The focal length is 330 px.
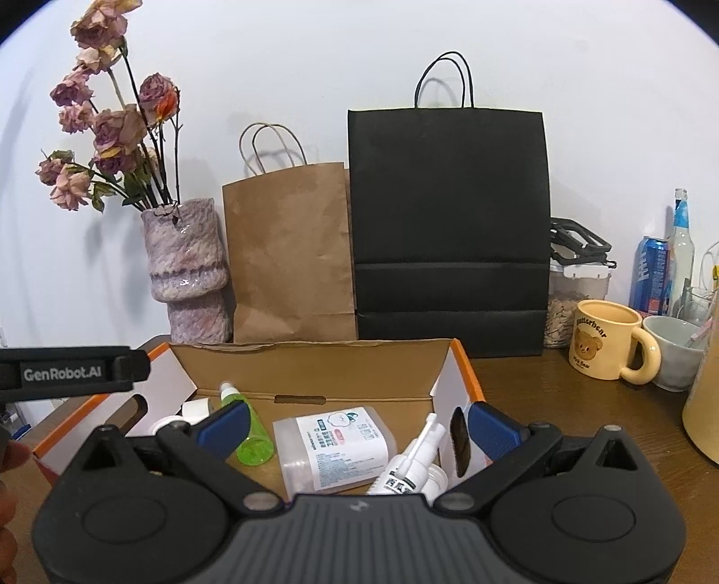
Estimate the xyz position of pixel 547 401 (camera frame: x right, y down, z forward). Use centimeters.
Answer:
(20.1, 8.3, 31.4)

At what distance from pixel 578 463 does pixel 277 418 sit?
0.996ft

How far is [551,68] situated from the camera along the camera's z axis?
35.8 cm

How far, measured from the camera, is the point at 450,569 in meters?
0.039

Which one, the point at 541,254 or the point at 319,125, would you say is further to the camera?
the point at 319,125

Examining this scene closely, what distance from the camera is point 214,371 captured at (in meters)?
0.357

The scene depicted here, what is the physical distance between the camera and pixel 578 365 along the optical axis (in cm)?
35.6

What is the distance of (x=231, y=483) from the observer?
0.061 metres

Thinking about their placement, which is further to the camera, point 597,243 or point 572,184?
point 572,184

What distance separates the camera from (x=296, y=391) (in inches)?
13.94

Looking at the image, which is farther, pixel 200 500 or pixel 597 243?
pixel 597 243

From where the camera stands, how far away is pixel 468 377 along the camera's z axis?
245 mm

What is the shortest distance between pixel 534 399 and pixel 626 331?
14.4cm

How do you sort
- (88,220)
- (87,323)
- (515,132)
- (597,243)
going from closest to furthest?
(515,132) → (597,243) → (88,220) → (87,323)

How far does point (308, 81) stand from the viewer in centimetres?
42.3

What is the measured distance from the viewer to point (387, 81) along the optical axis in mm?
411

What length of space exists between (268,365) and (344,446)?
160 mm

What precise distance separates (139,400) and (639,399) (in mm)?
548

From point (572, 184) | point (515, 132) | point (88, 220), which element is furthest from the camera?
point (88, 220)

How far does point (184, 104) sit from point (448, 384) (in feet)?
2.063

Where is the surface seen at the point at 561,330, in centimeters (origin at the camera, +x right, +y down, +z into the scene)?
(28.1, 0.9, 41.1)

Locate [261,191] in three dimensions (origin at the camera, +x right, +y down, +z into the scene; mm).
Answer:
(-147, -196, 452)

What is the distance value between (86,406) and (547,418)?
1.431 feet
